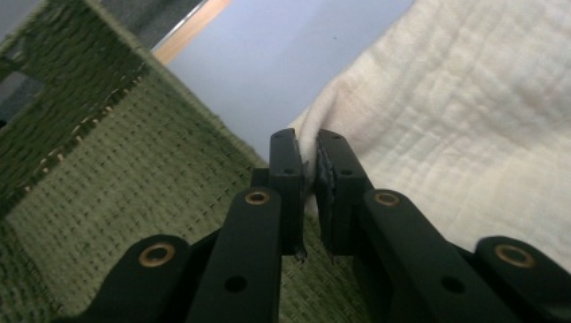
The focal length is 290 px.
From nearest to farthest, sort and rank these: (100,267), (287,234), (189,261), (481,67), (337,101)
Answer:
(189,261) → (287,234) → (337,101) → (481,67) → (100,267)

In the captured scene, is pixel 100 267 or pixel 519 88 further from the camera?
pixel 100 267

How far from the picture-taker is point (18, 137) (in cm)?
29.5

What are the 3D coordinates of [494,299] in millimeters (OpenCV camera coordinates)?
(35, 23, 48)

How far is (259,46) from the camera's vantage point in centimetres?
32.4

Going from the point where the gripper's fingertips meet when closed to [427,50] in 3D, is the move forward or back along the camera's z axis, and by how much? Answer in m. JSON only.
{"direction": "forward", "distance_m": 0.060}

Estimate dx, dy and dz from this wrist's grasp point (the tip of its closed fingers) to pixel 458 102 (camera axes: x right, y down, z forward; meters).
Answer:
(0.097, -0.038, 0.068)

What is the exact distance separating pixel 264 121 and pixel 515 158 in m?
0.211

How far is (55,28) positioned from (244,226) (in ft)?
0.968

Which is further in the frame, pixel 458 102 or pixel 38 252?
pixel 38 252

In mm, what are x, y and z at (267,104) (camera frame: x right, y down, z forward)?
(-19, -60, 307)

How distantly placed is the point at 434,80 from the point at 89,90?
0.334m

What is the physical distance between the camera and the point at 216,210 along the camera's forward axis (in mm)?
289

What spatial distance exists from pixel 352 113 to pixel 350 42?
0.581ft

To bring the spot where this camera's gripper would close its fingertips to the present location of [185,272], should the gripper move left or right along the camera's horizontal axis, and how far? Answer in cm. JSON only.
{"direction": "left", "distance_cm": 3.0}

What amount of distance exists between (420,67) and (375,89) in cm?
3.4

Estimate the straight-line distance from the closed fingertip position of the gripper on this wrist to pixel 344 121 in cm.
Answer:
5.8

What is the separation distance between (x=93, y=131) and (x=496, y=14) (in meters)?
0.388

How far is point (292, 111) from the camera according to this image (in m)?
0.301

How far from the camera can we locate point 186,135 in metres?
0.313

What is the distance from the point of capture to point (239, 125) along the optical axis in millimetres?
308

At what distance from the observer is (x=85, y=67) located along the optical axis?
29.2 centimetres

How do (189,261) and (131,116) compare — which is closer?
(189,261)

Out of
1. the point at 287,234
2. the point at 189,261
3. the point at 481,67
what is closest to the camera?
the point at 189,261

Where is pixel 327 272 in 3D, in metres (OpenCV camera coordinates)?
(0.038, 0.098, 0.259)

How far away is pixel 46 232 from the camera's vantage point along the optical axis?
12.58 inches

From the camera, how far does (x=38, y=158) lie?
32.8 cm
